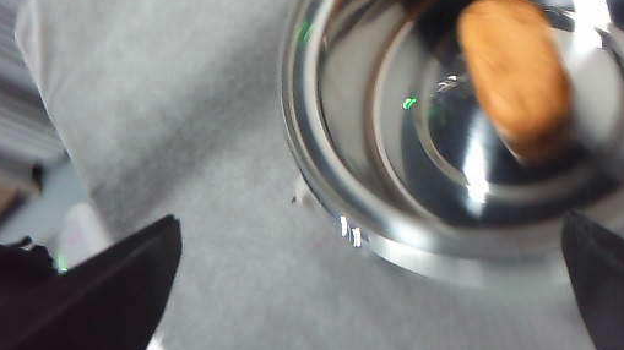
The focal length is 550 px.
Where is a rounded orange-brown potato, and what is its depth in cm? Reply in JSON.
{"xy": [517, 75], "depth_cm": 29.5}
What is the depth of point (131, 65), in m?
0.569
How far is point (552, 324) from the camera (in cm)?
32.9
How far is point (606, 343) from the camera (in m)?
0.101
